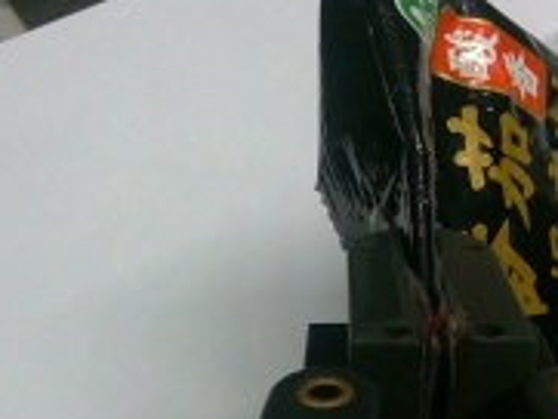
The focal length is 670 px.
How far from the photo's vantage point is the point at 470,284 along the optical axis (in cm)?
8.6

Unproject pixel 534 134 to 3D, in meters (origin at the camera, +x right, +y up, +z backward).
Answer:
(0.055, 0.016, -0.140)

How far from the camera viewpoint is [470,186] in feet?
0.389

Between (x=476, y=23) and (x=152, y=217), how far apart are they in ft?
0.569

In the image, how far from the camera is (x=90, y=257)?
0.883 ft

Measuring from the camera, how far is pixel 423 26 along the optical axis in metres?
0.123

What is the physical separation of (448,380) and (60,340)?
0.643 feet

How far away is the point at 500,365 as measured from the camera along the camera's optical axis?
0.073m

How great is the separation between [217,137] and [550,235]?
19.8cm

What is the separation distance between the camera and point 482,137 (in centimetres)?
12.5

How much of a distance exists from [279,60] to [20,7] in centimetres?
156.9

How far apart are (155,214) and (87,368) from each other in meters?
0.072

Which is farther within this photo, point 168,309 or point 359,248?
point 168,309

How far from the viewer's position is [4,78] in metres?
0.358

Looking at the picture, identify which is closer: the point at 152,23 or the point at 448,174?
the point at 448,174

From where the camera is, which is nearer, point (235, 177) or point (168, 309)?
point (168, 309)

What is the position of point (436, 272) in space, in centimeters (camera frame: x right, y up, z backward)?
(2.2, -0.9, -9.3)

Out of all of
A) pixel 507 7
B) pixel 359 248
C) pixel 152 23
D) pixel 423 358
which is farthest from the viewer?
pixel 152 23

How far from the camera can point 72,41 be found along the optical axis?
0.374 metres

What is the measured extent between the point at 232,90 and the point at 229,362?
0.482 ft

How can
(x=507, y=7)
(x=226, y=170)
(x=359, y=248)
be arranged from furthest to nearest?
(x=507, y=7) > (x=226, y=170) > (x=359, y=248)

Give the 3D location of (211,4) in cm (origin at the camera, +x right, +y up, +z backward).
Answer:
(-3.6, 11.1, -38.2)

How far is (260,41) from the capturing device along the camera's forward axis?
0.353 meters
